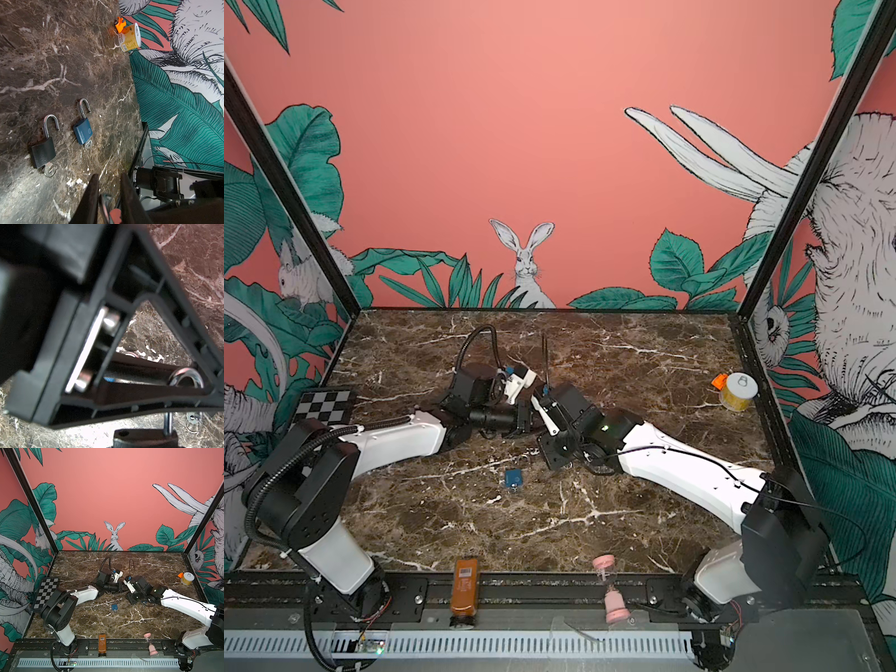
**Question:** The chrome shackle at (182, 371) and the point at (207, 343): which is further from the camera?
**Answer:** the chrome shackle at (182, 371)

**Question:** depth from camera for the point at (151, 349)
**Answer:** ~8.8 in

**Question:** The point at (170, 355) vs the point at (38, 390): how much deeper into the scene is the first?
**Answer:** ~6.1 in

